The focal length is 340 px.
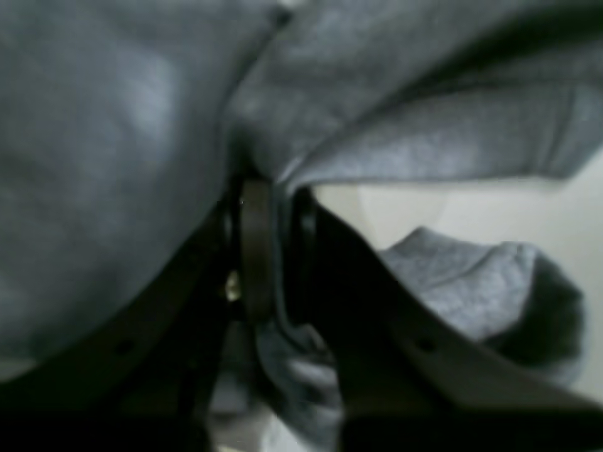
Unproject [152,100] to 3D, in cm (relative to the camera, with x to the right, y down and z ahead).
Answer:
(-7.4, -6.3, 16.6)

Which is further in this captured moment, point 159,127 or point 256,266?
point 159,127

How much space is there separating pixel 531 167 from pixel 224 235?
0.543 feet

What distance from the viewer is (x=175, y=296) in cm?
6.8

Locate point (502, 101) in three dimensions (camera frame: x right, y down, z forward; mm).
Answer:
(91, -57, 163)

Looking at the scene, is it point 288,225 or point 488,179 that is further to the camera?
point 488,179

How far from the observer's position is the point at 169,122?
17.0cm

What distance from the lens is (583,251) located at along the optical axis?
0.645 feet

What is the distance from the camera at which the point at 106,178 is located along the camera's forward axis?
6.79 inches

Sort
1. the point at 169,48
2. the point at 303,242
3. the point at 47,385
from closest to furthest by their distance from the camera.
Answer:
the point at 47,385 < the point at 303,242 < the point at 169,48

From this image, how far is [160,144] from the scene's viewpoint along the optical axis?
0.563ft

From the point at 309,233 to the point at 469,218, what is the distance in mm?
136

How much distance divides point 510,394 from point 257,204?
0.219 feet

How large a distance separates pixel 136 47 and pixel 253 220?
129mm

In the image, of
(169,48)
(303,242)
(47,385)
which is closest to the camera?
(47,385)

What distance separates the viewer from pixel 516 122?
0.548 ft

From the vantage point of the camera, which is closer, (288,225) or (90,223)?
(288,225)

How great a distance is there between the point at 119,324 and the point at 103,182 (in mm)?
139

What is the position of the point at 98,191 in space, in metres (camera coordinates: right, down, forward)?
(-0.107, -0.018, 0.173)

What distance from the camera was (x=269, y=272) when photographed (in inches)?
3.72

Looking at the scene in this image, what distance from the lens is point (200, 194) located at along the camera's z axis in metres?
0.18

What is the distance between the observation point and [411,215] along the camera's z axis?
194 millimetres
